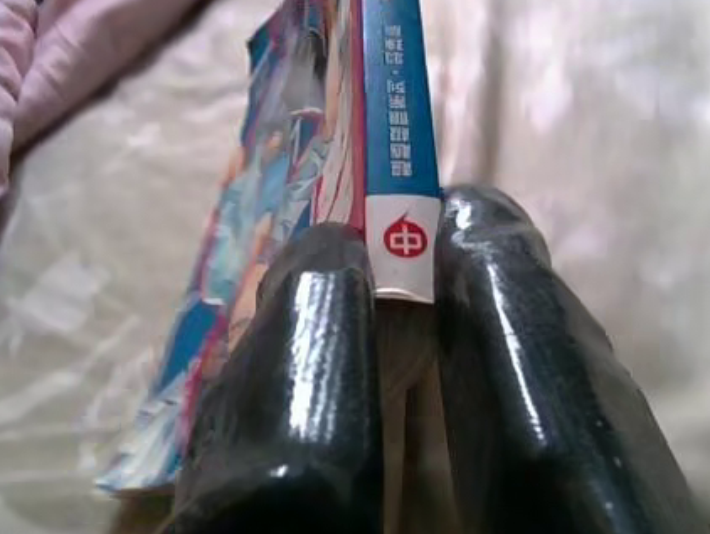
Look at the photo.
Input: camera distance: pixel <206, 176> less than pixel <238, 226>? Return JSON.
Output: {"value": false}
Input: Seen from the camera, which is farther off, pixel <135, 115> or pixel <152, 319>? Return JSON.
Output: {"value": "pixel <135, 115>"}
Input: How much more depth does pixel <596, 41> have than pixel <182, 383> in millimeters? Return JSON.
Output: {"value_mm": 46}
